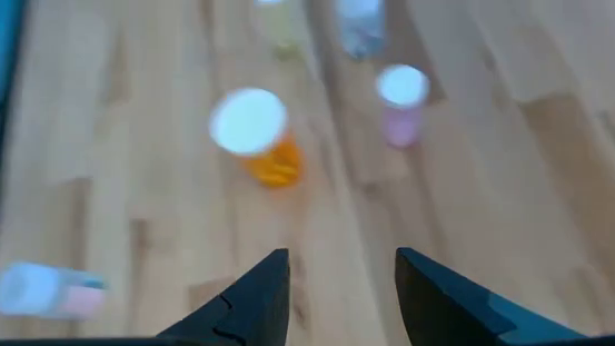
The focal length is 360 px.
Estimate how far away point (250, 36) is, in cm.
33.5
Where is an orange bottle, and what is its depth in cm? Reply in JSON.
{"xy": [251, 131], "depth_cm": 21.7}
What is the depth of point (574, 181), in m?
0.231
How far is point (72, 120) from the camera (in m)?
0.345
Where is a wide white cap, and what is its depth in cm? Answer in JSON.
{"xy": [26, 289], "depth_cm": 21.8}
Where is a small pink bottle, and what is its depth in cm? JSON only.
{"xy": [402, 81], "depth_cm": 21.2}
